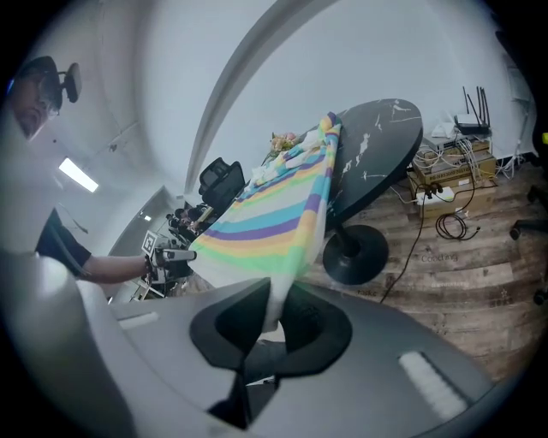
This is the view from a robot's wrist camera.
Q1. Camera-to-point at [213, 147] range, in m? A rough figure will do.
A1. 1.5

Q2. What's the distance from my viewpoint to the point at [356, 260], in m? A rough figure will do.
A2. 0.7

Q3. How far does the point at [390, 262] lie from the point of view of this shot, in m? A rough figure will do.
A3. 0.6

